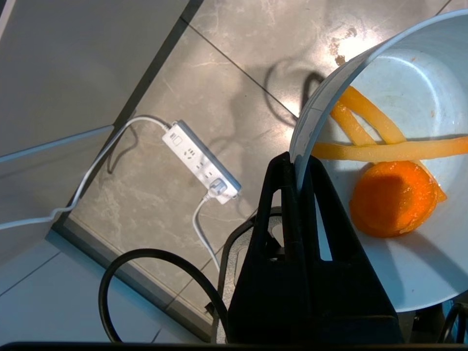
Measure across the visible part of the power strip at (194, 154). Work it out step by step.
Actual size ≈ 21.4 cm
Edges: (170, 128), (234, 197)
Size in the image = √((234 − 170)² + (197 − 128)²) = 94 px
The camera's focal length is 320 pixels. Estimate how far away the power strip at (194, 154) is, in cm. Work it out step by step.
Depth = focal length × actual size ÷ size in the image = 320 × 21.4 ÷ 94 = 72.9 cm
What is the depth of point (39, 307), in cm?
67.1
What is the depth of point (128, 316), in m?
0.804
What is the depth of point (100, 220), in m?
0.874
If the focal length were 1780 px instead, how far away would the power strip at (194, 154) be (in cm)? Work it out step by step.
Depth = focal length × actual size ÷ size in the image = 1780 × 21.4 ÷ 94 = 405.2 cm
